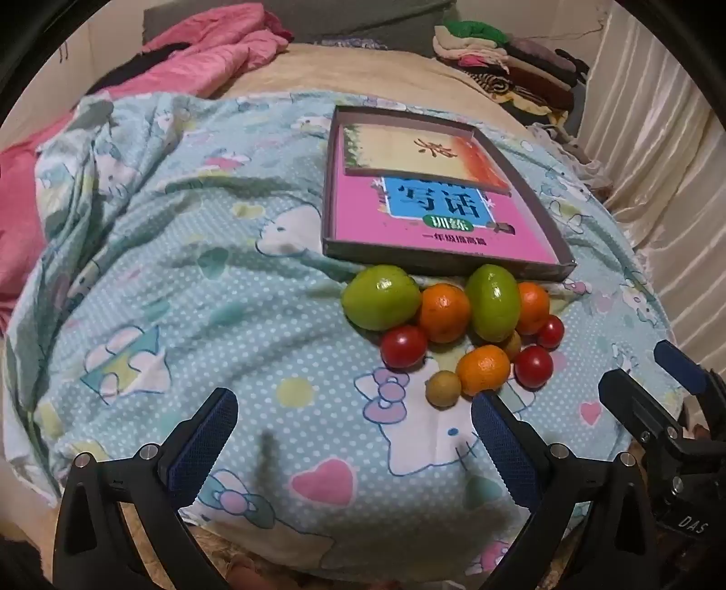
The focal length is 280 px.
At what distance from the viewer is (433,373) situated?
0.18m

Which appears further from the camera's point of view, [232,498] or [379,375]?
[379,375]

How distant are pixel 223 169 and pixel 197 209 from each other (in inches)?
2.47

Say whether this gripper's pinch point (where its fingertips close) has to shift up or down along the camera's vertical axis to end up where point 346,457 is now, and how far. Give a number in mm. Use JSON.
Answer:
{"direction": "down", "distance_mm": 46}

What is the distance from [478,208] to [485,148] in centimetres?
16.1

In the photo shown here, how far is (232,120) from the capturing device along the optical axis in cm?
32.6

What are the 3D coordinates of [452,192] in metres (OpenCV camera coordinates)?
(0.103, -0.129, 0.273)

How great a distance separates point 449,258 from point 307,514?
185 millimetres

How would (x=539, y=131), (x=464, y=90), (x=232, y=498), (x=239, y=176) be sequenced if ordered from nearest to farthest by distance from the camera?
(x=232, y=498), (x=239, y=176), (x=464, y=90), (x=539, y=131)

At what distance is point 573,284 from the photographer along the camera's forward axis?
0.676 ft

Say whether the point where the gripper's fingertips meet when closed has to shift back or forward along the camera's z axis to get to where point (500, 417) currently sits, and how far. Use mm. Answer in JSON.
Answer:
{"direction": "back", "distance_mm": 49}

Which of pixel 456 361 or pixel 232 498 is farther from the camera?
pixel 456 361

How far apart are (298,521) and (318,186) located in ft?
0.87

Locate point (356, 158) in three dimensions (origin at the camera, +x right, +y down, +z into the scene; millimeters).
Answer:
(-1, -168, 275)

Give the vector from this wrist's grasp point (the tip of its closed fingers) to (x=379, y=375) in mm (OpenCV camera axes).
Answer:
(14, 5, 40)

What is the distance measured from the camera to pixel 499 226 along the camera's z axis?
0.25 metres

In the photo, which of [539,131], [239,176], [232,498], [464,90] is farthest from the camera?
[539,131]

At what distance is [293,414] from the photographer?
0.479ft

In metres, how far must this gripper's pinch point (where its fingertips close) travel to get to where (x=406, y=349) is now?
0.05

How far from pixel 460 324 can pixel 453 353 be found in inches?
0.97

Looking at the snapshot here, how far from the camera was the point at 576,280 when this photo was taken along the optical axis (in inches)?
9.25

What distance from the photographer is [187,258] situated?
0.583 ft

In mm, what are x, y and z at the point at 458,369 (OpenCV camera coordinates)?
(64, 38, 169)

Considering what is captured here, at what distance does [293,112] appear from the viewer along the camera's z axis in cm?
35.5

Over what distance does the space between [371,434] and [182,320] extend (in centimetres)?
14.3

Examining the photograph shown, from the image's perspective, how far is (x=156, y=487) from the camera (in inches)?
1.85

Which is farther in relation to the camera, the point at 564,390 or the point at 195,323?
the point at 564,390
